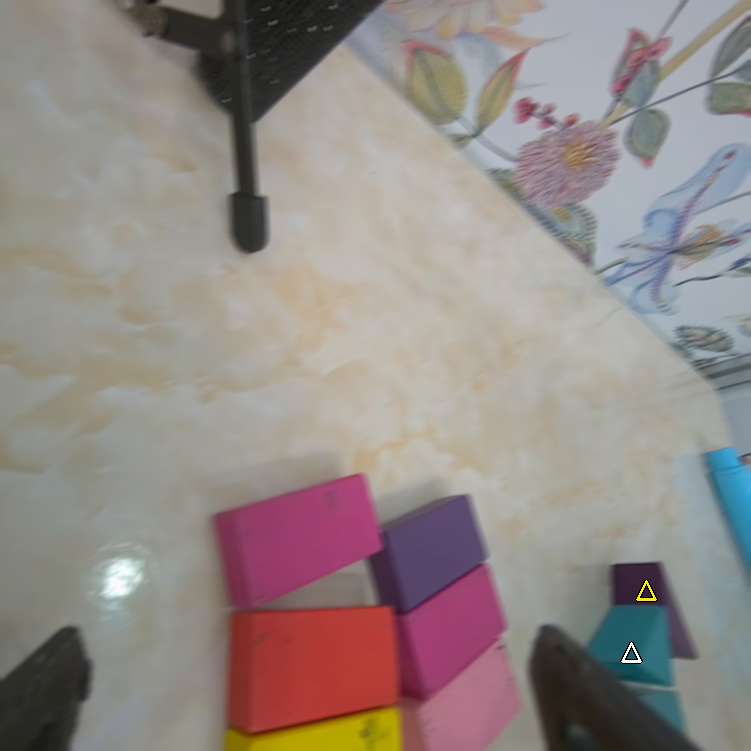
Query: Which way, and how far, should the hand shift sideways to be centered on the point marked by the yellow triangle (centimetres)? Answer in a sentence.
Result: That's 21.0 centimeters right.
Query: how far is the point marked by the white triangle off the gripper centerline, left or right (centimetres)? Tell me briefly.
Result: Around 17.3 centimeters right.
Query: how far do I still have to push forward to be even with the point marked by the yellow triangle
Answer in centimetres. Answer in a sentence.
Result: I'd say 14.1 centimeters.
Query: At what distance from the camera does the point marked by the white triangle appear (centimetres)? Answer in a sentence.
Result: I'd say 24.7 centimeters.
